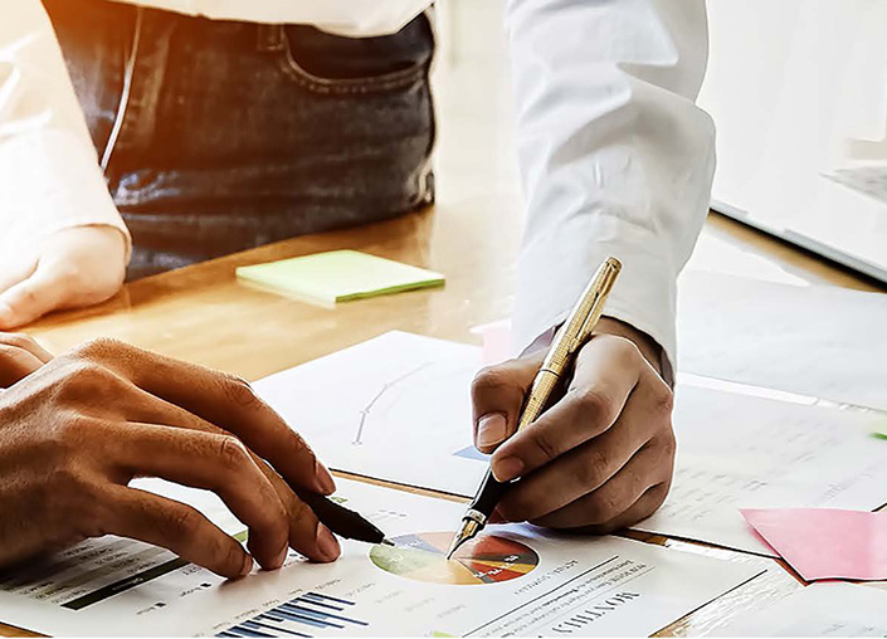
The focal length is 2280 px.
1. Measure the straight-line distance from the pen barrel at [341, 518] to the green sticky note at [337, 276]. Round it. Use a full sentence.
The actual distance between the pen barrel at [341, 518] and the green sticky note at [337, 276] is close to 0.39 metres.
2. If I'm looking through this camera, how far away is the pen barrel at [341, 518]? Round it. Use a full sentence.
The pen barrel at [341, 518] appears at a camera distance of 0.80 metres.
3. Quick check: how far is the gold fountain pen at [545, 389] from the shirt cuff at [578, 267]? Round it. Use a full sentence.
Taking depth into account, the gold fountain pen at [545, 389] and the shirt cuff at [578, 267] are 0.11 metres apart.
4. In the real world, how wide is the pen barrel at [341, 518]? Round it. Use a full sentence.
The breadth of the pen barrel at [341, 518] is about 0.01 metres.
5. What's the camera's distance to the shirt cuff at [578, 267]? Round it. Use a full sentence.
The range from the camera to the shirt cuff at [578, 267] is 0.94 metres.
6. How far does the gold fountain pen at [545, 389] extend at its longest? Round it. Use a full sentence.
Tip to tip, the gold fountain pen at [545, 389] measures about 0.13 metres.
